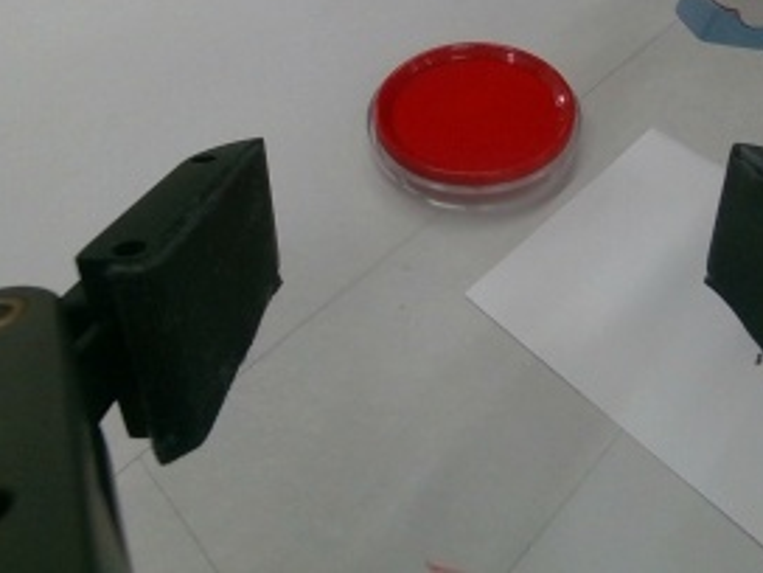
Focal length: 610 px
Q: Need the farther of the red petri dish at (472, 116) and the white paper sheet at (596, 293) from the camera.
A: I think the red petri dish.
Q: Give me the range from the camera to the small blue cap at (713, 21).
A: 15.2 cm or so.
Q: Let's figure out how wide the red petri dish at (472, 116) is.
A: 7.5 cm wide.
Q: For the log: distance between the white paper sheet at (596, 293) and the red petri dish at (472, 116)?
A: Straight line: 8.2 cm.
